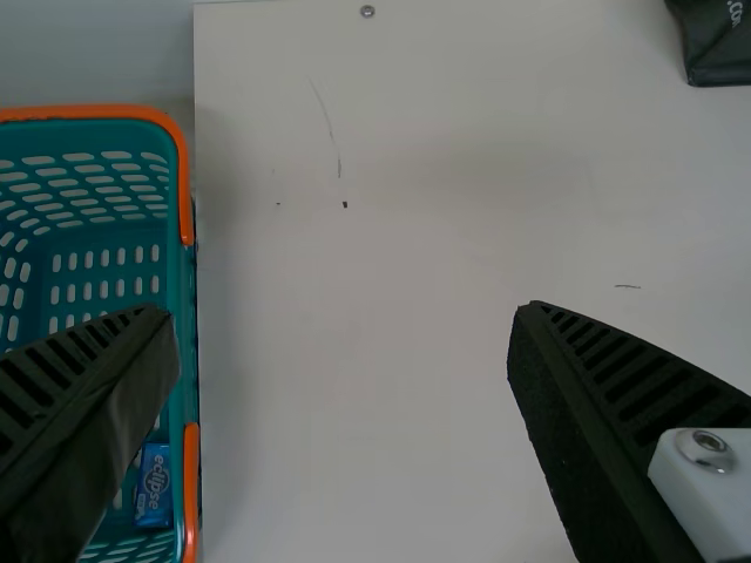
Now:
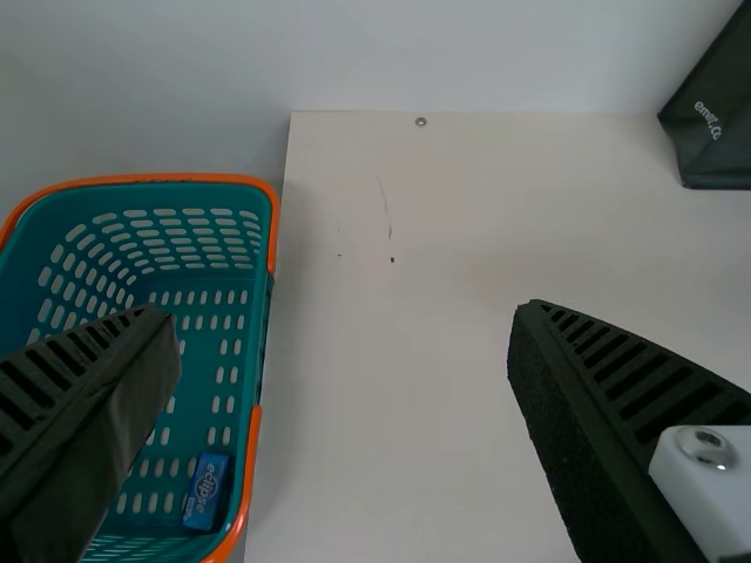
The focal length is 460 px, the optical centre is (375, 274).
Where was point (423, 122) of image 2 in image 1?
[370, 12]
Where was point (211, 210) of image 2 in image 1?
[103, 154]
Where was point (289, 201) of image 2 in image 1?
[204, 133]
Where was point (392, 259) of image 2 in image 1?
[344, 204]
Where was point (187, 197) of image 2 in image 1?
[63, 140]
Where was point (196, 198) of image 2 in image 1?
[77, 141]
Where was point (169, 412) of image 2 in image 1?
hidden
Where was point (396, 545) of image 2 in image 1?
[376, 546]
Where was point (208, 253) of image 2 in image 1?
[114, 205]
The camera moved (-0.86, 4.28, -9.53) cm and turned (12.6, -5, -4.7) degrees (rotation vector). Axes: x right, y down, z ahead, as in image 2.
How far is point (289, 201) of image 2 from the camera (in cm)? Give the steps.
Match in image 1: (204, 133)
Lens distortion: small
With the camera's turn undone = (204, 133) rotated by (-12.6, 5, 4.7) degrees = (262, 230)
Disparity in y = 230 − 201 = 29 px
Pixels from centre = 230 − 274 = -44 px
Depth = (focal length × move down − pixels from centre × move ahead) / disparity = (460 × 4.28 − (-44) × (-9.53)) / 29 = (1968.8 − 419.32) / 29 = 1549.48 / 29 = 53.4 cm
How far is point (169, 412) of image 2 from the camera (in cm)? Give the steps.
Match in image 1: hidden, so can't triangulate
Depth ≈ 56.1 cm
